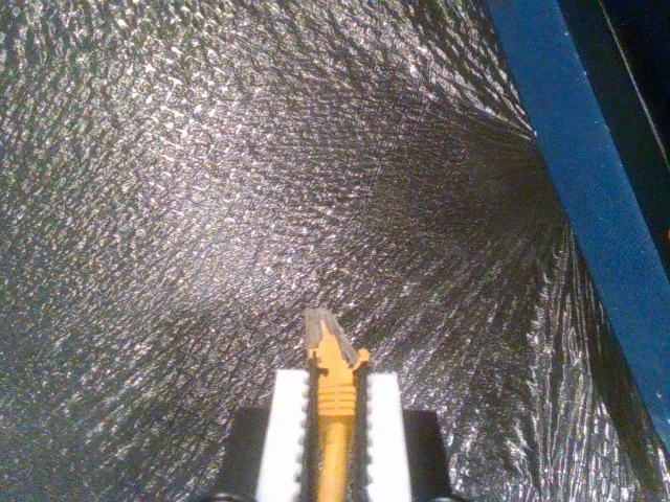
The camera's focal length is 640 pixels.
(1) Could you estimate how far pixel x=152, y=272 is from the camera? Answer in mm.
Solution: 363mm
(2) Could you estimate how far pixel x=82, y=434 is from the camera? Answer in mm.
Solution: 339mm
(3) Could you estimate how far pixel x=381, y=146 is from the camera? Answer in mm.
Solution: 396mm
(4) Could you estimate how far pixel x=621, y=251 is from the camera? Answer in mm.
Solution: 446mm
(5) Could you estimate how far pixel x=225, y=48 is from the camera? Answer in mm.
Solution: 393mm
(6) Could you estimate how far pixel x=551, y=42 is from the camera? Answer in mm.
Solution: 457mm
